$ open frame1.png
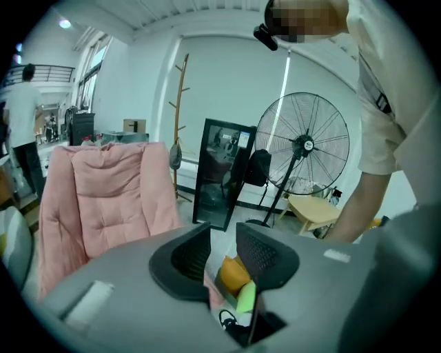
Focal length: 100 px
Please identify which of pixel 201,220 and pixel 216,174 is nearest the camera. pixel 216,174
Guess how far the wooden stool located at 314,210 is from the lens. 91.8 centimeters
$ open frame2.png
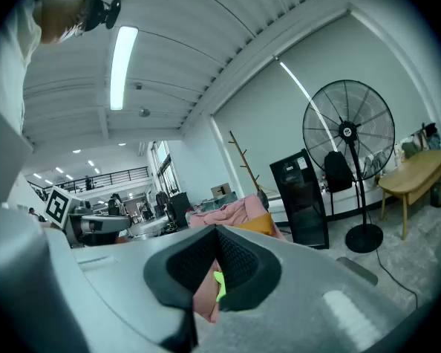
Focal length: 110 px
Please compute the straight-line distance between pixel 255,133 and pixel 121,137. 282.3 centimeters
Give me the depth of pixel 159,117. 215.2 centimeters
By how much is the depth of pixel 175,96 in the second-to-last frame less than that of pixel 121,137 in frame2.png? 60.6 centimeters
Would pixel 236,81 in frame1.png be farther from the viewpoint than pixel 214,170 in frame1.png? yes
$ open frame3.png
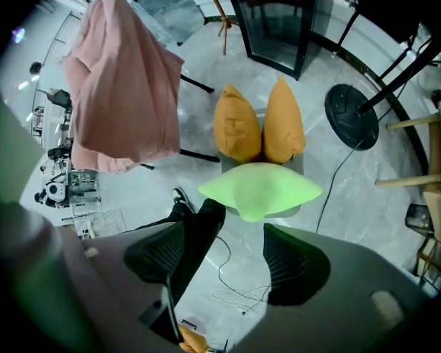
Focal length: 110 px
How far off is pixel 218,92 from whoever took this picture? 60.2 centimeters
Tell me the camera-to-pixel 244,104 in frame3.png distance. 23.0 centimeters
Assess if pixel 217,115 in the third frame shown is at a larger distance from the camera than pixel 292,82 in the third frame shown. no
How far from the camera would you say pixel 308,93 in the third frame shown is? 42.0 centimeters
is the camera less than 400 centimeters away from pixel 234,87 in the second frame yes
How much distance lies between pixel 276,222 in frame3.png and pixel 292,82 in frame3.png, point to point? 83.8 centimeters
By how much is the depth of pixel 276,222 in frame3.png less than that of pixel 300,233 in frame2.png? 44.8 centimeters
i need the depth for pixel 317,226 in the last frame 45.4 centimeters
